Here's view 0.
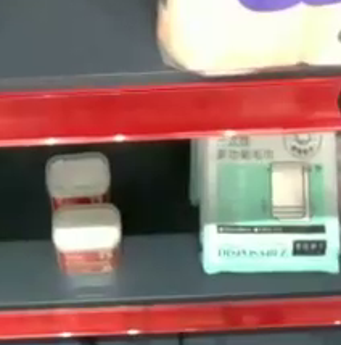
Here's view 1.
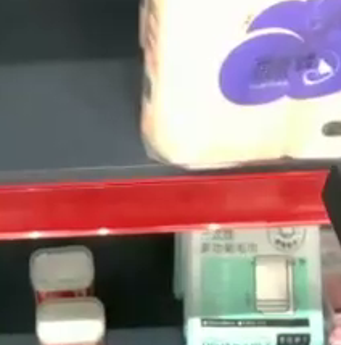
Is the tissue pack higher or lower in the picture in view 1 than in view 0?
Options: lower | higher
lower
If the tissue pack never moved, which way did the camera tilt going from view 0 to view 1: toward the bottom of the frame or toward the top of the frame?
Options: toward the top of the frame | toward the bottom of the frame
toward the top of the frame
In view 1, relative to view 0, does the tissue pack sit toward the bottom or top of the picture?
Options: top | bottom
bottom
